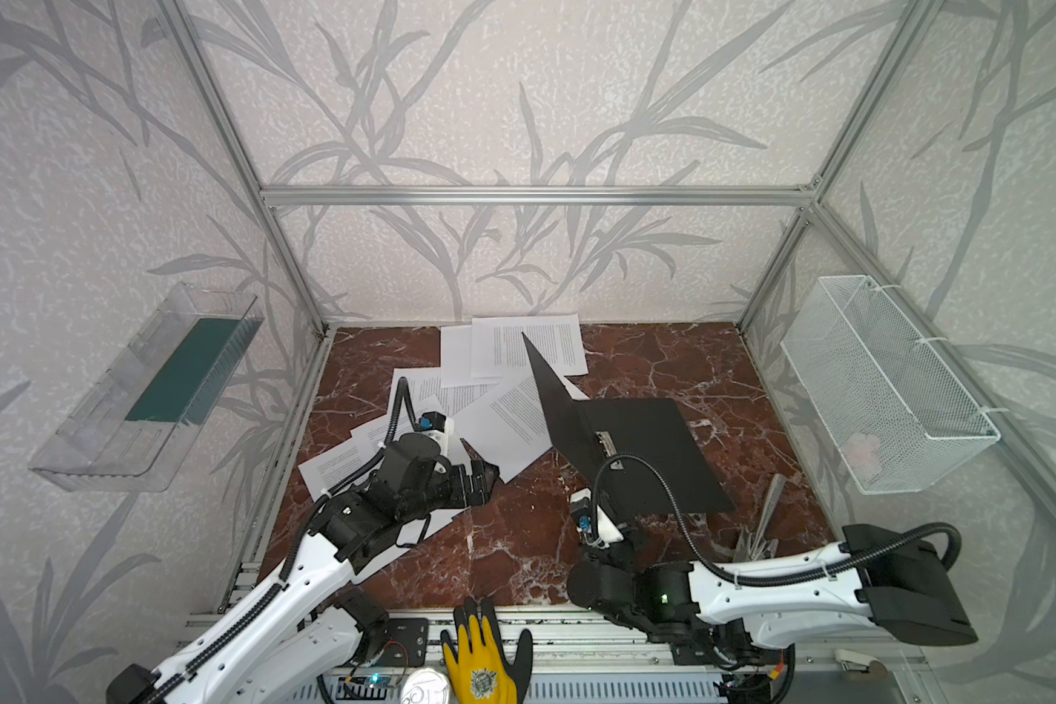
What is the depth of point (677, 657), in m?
0.744
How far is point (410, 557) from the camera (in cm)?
85.0
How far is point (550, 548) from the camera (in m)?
0.865
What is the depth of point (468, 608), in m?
0.773
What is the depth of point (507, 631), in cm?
78.4
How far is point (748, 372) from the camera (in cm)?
115.1
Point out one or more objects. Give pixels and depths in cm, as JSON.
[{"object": "printed paper back underneath", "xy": [456, 343], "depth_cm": 118.9}, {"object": "yellow black work glove", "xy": [475, 637], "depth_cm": 73.9}]
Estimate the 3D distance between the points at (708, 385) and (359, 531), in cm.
90.6
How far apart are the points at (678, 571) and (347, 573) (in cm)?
40.9
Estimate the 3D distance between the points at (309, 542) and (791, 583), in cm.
53.7
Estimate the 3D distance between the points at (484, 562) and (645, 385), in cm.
56.9
